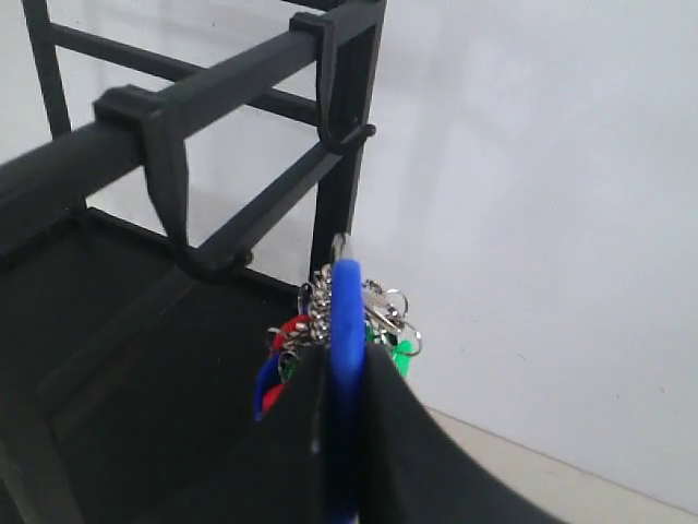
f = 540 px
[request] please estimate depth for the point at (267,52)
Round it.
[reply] 17 centimetres or so.
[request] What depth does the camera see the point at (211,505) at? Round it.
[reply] Roughly 6 centimetres.
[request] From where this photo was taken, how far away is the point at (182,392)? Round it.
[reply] Around 31 centimetres.
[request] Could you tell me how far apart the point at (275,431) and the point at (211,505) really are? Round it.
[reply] About 2 centimetres, straight-line.
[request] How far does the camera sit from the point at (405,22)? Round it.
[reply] Close to 35 centimetres.
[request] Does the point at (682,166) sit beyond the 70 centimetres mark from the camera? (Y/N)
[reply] N
